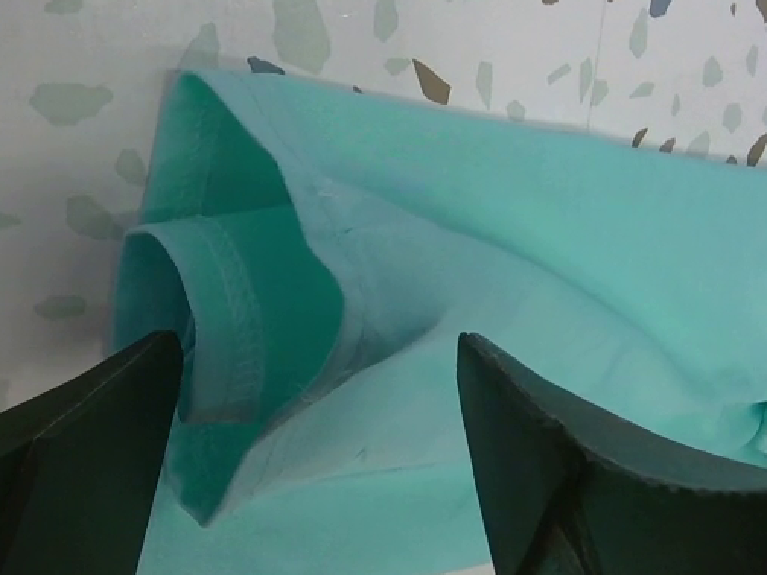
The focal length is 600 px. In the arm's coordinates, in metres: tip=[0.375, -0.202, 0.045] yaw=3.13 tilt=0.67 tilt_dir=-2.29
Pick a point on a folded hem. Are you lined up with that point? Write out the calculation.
Folded hem: at (225, 318)
Where the gripper would land if lowered straight down: (316, 344)
Error right in the picture ~ -0.023 m
Error up in the picture ~ 0.013 m
Picture right, in the arm's axes = (cos(yaw), sin(yaw)) = (cos(3.13), sin(3.13)) = (-1.000, 0.012)
Picture up, in the arm's axes = (-sin(yaw), cos(yaw)) = (-0.012, -1.000)
Move = error right * picture right + error up * picture up = -0.023 * (-1.000, 0.012) + 0.013 * (-0.012, -1.000) = (0.023, -0.013) m
Goal = tip + move = (0.375, -0.202) + (0.023, -0.013) = (0.398, -0.215) m
Distance to move = sqrt(0.023**2 + (-0.013)**2) = 0.026 m
Lined up (within 0.02 m)? 0.026 >= 0.02, so no
